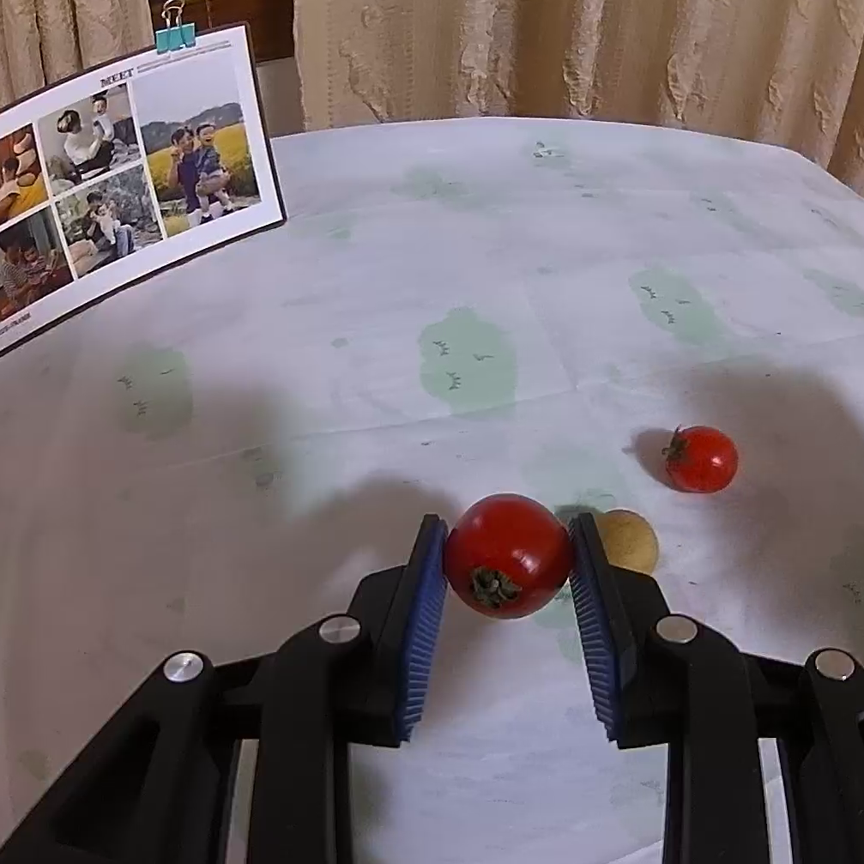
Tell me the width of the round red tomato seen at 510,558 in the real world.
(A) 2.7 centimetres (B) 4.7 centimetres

(A)

